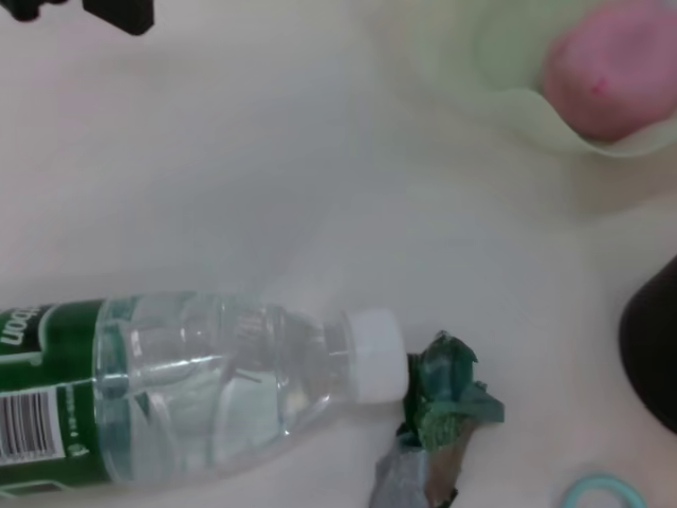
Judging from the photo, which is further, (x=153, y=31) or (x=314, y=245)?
(x=153, y=31)

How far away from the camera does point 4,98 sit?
0.30m

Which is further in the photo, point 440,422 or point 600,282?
point 600,282

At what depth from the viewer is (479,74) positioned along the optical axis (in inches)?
12.80

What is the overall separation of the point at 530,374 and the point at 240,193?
0.14m

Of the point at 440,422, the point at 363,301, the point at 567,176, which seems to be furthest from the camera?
the point at 567,176

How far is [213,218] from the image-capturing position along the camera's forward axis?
0.28m

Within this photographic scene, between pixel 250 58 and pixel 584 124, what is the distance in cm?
16.4

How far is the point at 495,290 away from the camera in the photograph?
26.8 cm

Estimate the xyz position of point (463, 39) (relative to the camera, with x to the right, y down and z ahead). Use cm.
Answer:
(6.1, -11.2, 33.4)

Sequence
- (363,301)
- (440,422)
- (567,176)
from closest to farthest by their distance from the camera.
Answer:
(440,422) → (363,301) → (567,176)

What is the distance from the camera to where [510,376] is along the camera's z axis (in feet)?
0.82

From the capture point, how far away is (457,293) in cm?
26.6

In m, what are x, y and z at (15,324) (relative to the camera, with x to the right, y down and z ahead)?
(-0.098, 0.020, 0.192)

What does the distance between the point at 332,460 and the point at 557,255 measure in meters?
0.13

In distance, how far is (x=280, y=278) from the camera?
0.864ft

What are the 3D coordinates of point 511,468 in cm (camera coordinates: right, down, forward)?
(6.0, 7.7, 23.3)

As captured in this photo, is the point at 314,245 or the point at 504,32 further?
the point at 504,32

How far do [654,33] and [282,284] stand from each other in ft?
0.62

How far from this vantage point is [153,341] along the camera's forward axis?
0.646 ft

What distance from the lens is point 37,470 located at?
0.603 ft

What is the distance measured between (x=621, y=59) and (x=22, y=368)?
0.835ft

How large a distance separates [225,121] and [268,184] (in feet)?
0.14
